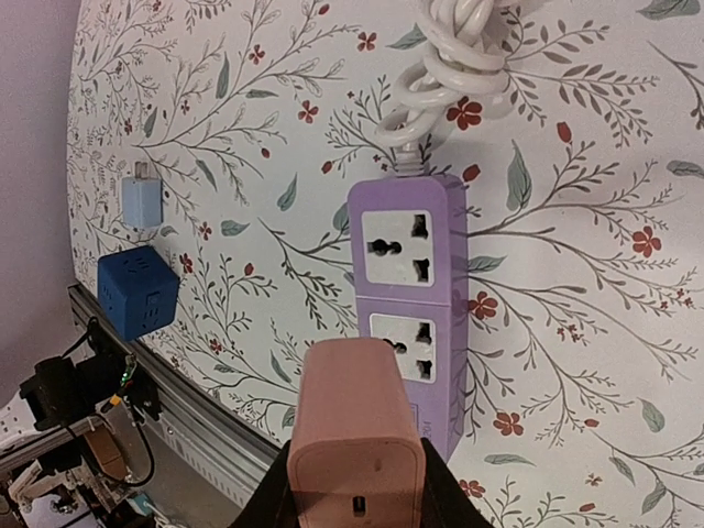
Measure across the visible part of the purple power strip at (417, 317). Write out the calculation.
Actual span ~ 5.5 cm
Edges: (358, 320), (468, 315)
Apparent span = sqrt((468 - 358)**2 + (320 - 315)**2) = 110 px
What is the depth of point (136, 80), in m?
0.300
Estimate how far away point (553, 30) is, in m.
0.132
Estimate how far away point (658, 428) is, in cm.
14.2
